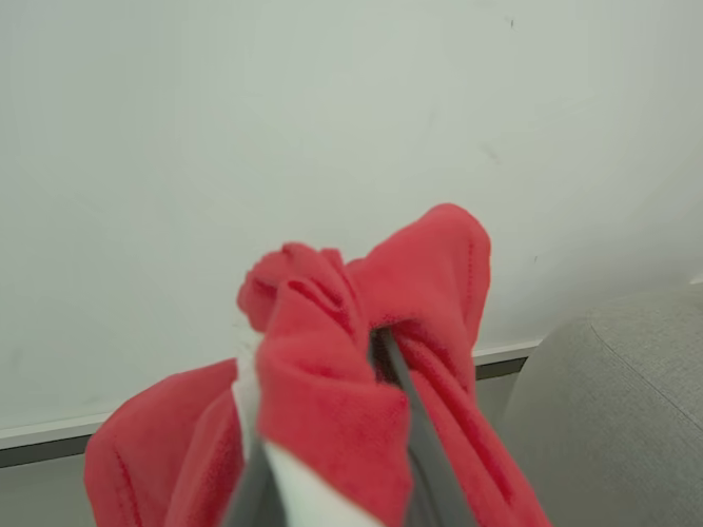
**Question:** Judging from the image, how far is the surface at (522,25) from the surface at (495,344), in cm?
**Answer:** ~53.3 centimetres

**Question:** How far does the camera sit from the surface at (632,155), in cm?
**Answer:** ~82.0 centimetres

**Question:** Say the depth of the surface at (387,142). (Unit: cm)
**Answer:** ~66.7 centimetres

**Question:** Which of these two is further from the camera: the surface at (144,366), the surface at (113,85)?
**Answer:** the surface at (144,366)

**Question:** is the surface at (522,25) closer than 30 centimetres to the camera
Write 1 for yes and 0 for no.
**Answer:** 0

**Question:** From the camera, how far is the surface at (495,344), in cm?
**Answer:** ~94.6 centimetres

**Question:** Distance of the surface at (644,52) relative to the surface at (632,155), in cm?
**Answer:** ~15.7 centimetres

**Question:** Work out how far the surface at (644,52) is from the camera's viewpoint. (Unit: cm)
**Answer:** ~73.0 centimetres

